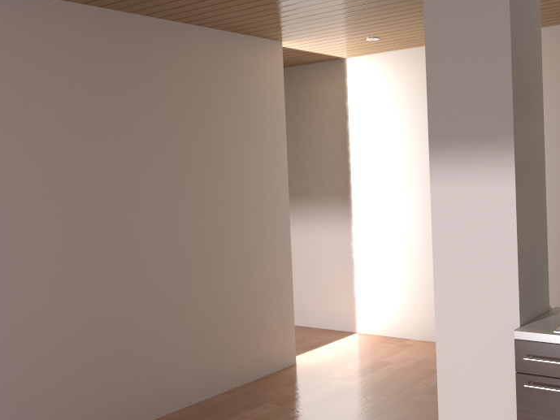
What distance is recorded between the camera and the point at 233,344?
216 inches

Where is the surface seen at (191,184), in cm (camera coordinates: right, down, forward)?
(-63, -19, 513)

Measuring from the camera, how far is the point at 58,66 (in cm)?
426

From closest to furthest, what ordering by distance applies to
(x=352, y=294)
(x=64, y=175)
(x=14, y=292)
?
(x=14, y=292), (x=64, y=175), (x=352, y=294)

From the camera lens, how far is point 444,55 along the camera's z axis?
128 inches

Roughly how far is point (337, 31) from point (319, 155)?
1862 millimetres

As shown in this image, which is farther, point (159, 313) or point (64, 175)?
point (159, 313)

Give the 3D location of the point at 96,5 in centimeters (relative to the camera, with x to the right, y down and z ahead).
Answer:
(-114, -127, 444)

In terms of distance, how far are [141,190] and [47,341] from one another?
45.0 inches

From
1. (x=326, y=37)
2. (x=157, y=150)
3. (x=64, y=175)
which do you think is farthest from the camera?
(x=326, y=37)

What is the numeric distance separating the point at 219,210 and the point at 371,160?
6.88 feet

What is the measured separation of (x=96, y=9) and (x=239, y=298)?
2351 mm

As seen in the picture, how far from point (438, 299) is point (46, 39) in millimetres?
2668

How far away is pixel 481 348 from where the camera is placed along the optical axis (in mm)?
3234

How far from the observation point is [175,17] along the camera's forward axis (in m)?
4.88

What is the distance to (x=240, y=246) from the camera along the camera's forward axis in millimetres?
5540

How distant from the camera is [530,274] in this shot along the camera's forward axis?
3.23 m

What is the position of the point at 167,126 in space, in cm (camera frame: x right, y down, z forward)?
(-77, -58, 495)

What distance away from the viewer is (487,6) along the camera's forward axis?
3107 mm

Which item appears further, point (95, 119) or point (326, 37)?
point (326, 37)

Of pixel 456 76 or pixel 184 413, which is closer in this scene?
pixel 456 76

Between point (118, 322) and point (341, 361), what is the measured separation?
2217mm

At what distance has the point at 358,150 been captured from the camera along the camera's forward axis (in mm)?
6986
